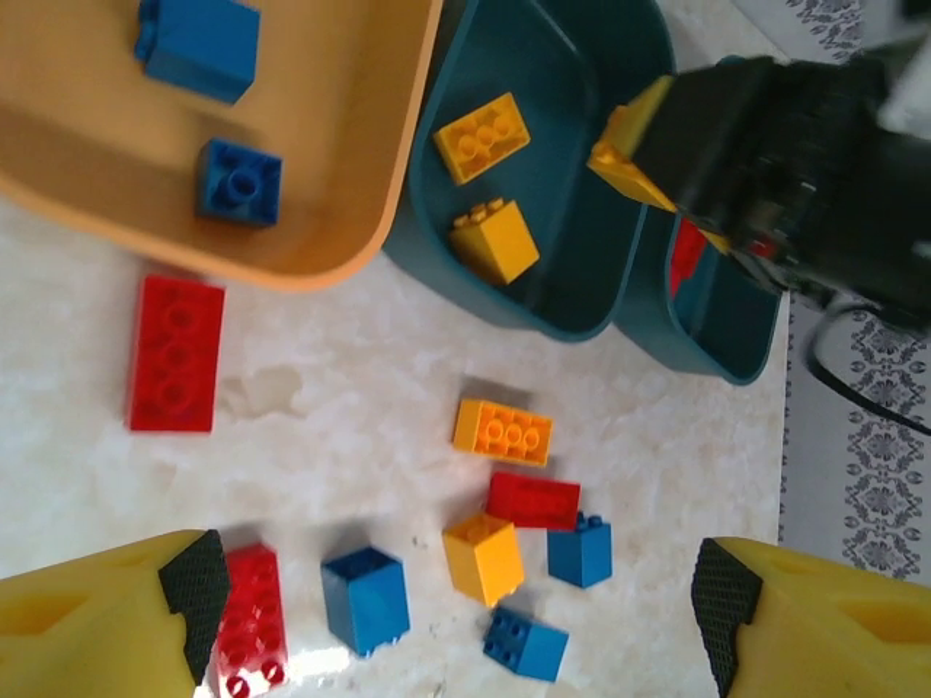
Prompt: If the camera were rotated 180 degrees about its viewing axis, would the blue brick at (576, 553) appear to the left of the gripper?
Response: yes

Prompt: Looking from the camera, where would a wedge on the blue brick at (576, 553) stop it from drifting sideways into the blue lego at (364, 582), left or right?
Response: left

